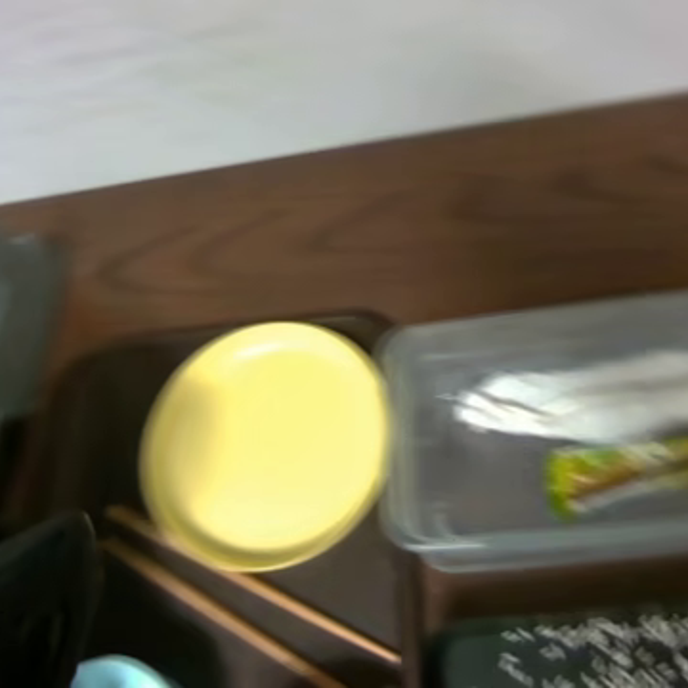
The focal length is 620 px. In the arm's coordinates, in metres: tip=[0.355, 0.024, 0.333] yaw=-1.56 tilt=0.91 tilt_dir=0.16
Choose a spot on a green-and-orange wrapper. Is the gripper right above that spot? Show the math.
Green-and-orange wrapper: pixel (652, 469)
Where the gripper would land: (494, 635)
Offset right in the image ≈ 0.107 m
Offset up in the image ≈ 0.097 m
Image right, in the arm's axes = (cos(yaw), sin(yaw)) = (cos(-1.56), sin(-1.56)) = (0.011, -1.000)
Image up, in the arm's axes = (-sin(yaw), cos(yaw)) = (1.000, 0.011)
Move = offset right · image right + offset up · image up = 0.107 · (0.011, -1.000) + 0.097 · (1.000, 0.011) = (0.098, -0.106) m
Target = tip + move = (0.355, 0.024) + (0.098, -0.106) = (0.453, -0.082) m
Distance to move = √(0.098² + (-0.106)²) = 0.144 m
Lined up (within 0.02 m)? 0.144 ≥ 0.02, so no
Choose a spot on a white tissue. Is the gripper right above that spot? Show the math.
White tissue: pixel (612, 398)
Where the gripper would land: (494, 635)
Offset right in the image ≈ 0.089 m
Offset up in the image ≈ 0.145 m
Image right, in the arm's axes = (cos(yaw), sin(yaw)) = (cos(-1.56), sin(-1.56)) = (0.011, -1.000)
Image up, in the arm's axes = (-sin(yaw), cos(yaw)) = (1.000, 0.011)
Move = offset right · image right + offset up · image up = 0.089 · (0.011, -1.000) + 0.145 · (1.000, 0.011) = (0.146, -0.087) m
Target = tip + move = (0.355, 0.024) + (0.146, -0.087) = (0.501, -0.063) m
Distance to move = √(0.146² + (-0.087)²) = 0.170 m
Lined up (within 0.02 m)? 0.170 ≥ 0.02, so no
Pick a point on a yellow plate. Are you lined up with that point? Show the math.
Yellow plate: pixel (268, 444)
Where the gripper would land: (494, 635)
Offset right in the image ≈ -0.163 m
Offset up in the image ≈ 0.132 m
Image right, in the arm's axes = (cos(yaw), sin(yaw)) = (cos(-1.56), sin(-1.56)) = (0.011, -1.000)
Image up, in the arm's axes = (-sin(yaw), cos(yaw)) = (1.000, 0.011)
Move = offset right · image right + offset up · image up = -0.163 · (0.011, -1.000) + 0.132 · (1.000, 0.011) = (0.130, 0.164) m
Target = tip + move = (0.355, 0.024) + (0.130, 0.164) = (0.485, 0.188) m
Distance to move = √(0.130² + 0.164²) = 0.209 m
Lined up (within 0.02 m)? 0.209 ≥ 0.02, so no
